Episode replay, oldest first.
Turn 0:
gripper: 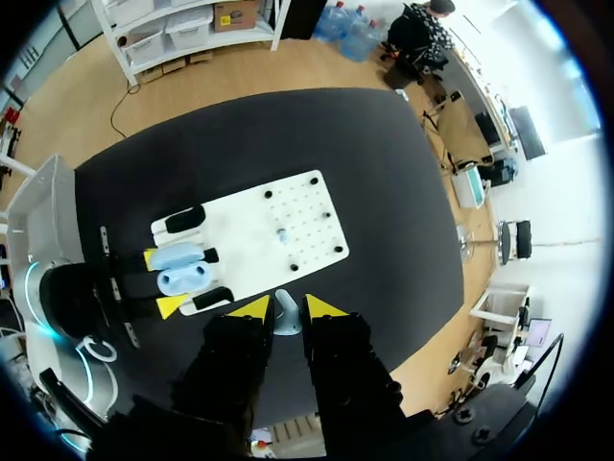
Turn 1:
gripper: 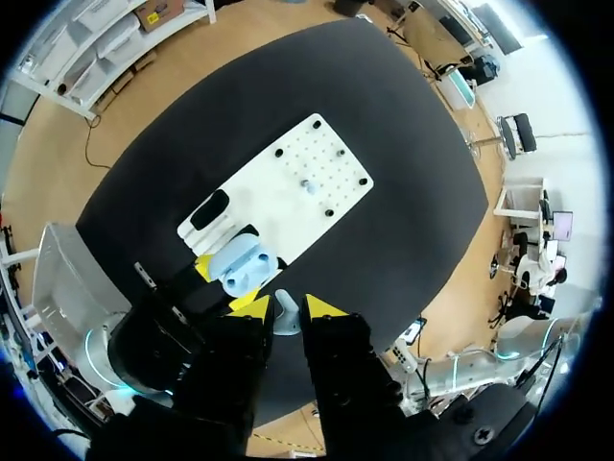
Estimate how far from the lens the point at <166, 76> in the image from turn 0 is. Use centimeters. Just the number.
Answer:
96.4
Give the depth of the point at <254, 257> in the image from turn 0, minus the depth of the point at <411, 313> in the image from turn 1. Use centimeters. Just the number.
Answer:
-8.0
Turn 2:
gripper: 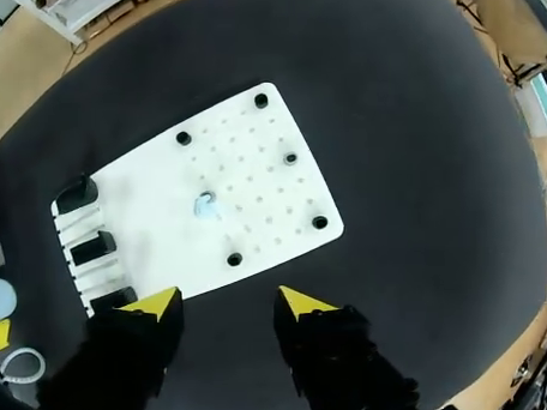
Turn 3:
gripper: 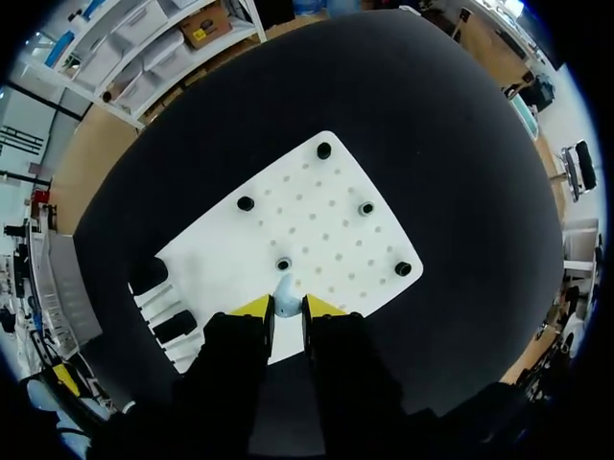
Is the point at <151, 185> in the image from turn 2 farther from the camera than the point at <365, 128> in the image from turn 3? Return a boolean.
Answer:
True
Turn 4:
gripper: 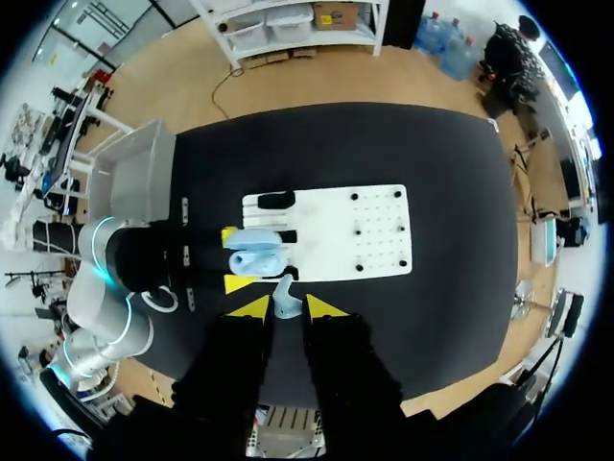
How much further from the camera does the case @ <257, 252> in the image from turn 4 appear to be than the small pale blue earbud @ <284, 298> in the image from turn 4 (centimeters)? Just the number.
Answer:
6.7
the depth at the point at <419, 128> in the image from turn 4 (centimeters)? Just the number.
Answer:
32.9
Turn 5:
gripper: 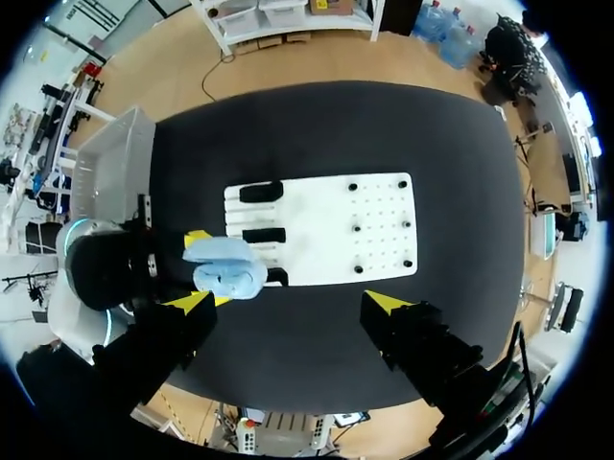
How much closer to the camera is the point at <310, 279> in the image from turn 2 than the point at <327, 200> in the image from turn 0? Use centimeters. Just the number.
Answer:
11.1
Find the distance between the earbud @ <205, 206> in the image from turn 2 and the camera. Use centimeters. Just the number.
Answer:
21.9
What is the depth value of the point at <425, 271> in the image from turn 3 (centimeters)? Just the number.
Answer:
15.7
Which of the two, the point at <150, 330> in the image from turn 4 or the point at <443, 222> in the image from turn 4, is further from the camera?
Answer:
point at <443, 222> in the image from turn 4
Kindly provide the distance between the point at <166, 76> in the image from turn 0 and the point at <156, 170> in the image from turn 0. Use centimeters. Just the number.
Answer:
140.2
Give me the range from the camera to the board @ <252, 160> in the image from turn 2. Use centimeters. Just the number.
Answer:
22.3
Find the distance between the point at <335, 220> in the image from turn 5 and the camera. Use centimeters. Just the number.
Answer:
28.9
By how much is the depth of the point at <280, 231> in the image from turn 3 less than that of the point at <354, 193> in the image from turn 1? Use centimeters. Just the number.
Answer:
15.4
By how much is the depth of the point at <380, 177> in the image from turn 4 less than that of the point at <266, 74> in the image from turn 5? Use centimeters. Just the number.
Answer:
75.7
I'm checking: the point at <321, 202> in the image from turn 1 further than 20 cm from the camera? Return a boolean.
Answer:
True
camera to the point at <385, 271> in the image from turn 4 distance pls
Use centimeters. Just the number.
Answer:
31.9
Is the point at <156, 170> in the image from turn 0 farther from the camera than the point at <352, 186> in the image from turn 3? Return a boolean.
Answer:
True
